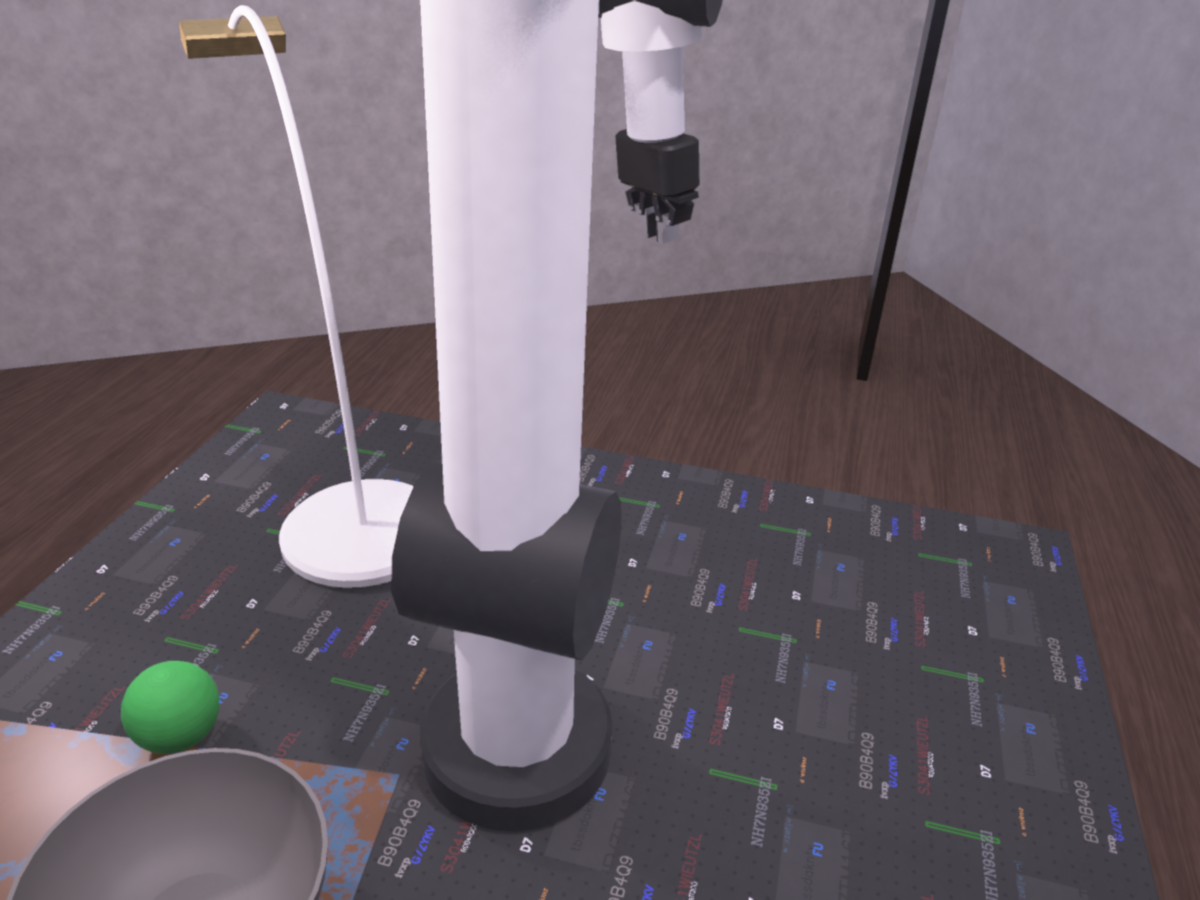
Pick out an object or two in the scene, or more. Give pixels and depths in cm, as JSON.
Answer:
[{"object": "ball", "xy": [170, 707], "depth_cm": 66.0}]

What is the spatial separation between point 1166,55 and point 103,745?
294.2 centimetres

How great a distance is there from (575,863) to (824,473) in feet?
6.587

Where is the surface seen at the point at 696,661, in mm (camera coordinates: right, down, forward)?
(82, 180, 790)

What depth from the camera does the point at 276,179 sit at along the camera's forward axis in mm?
2817

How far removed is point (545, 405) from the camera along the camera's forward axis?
1.654 ft

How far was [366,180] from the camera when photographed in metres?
2.902

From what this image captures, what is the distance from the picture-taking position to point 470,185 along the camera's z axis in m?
0.441

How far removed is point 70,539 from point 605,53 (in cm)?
207.1

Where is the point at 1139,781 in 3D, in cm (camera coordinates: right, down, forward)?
(99.7, 61.3, 171.4)

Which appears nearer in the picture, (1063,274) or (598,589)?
(598,589)

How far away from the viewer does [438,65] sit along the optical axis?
1.389ft

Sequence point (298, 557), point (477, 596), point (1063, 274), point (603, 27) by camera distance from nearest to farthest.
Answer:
point (477, 596) → point (603, 27) → point (298, 557) → point (1063, 274)

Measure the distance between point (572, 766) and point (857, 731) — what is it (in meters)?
0.236

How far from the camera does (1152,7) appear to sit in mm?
2538

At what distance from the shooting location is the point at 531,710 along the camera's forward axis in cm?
62.5

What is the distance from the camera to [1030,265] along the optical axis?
310.1 centimetres

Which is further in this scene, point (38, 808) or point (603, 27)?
point (603, 27)
